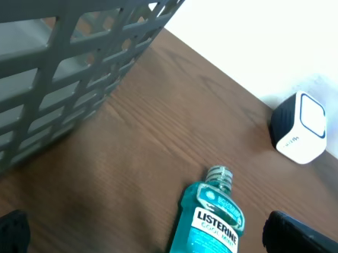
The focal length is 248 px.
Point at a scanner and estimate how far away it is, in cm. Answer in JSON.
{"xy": [299, 127], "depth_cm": 44.9}
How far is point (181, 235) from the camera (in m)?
0.231
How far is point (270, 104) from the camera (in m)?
0.595
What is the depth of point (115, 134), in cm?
29.2
